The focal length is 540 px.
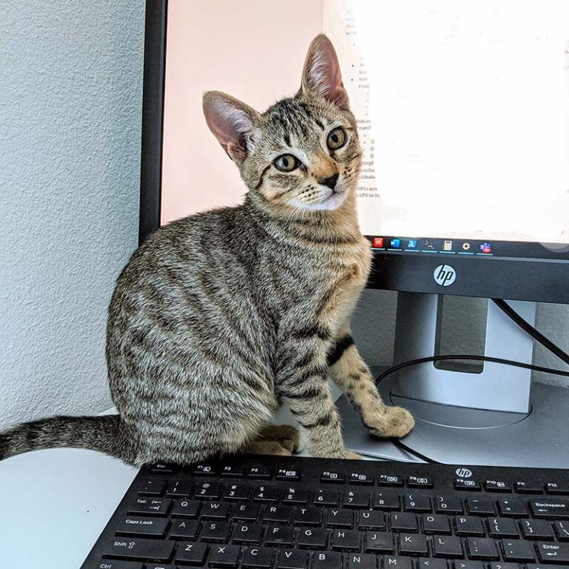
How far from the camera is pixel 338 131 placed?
2.41 ft

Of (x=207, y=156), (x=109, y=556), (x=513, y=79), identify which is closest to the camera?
(x=109, y=556)

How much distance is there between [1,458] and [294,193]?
1.66 feet

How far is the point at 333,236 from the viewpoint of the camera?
0.75 meters

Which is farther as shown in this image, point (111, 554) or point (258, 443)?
point (258, 443)

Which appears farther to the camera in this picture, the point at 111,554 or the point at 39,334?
the point at 39,334

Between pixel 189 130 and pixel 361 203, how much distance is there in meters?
0.28

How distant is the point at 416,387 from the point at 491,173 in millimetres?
344

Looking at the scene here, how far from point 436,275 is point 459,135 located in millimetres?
187

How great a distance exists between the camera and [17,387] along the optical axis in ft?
2.37

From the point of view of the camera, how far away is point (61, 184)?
2.48 feet

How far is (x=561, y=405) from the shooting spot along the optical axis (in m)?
0.83

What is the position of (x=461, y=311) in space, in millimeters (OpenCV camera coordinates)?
(328, 50, 991)

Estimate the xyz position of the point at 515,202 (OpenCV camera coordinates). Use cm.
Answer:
(30, -11, 69)

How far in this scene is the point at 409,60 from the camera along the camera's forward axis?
0.71 meters

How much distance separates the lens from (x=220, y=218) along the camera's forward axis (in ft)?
2.58

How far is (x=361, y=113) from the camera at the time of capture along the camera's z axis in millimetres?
745

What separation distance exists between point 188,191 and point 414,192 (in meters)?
0.33

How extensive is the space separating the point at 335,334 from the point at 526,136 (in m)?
0.36

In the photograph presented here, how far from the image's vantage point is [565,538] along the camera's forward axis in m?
0.45

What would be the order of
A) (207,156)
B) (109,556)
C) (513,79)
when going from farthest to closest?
(207,156), (513,79), (109,556)

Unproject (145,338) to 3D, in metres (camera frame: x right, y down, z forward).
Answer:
(-0.18, 0.07, 0.70)

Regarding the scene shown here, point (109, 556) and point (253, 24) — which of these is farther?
point (253, 24)
